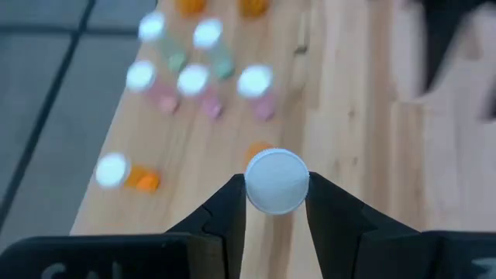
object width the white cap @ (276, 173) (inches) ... 1.0
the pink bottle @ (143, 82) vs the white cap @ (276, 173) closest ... white cap
